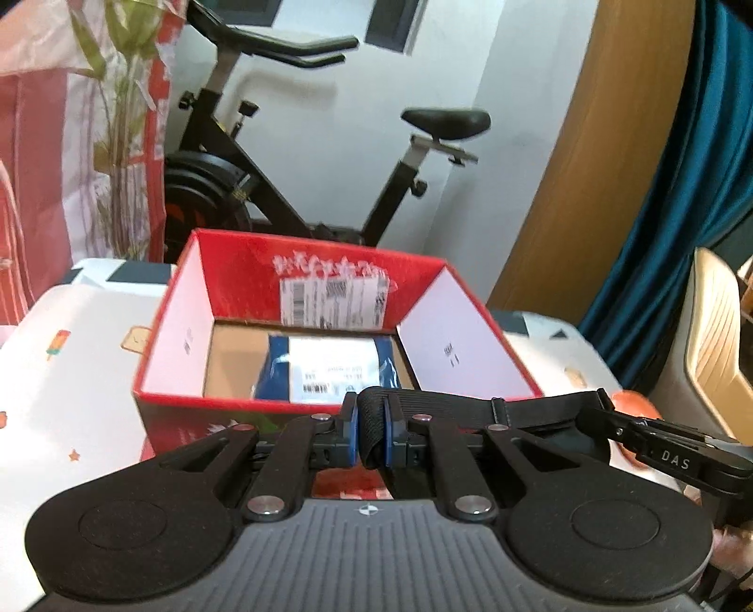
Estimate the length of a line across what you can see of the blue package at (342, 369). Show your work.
Actual size ≈ 13.8 cm
Edges: (262, 369), (396, 370)
Size in the image = √((396 - 262)² + (370 - 369)²) = 134 px
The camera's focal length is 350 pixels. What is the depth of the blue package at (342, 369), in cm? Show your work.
Distance from the camera = focal length · actual size / size in the image = 350 · 13.8 / 134 = 36.0 cm
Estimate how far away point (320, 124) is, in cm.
105.2
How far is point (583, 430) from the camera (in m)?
0.22
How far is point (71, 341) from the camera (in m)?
0.31
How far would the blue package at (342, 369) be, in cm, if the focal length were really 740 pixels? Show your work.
Distance from the camera = focal length · actual size / size in the image = 740 · 13.8 / 134 = 76.2 cm
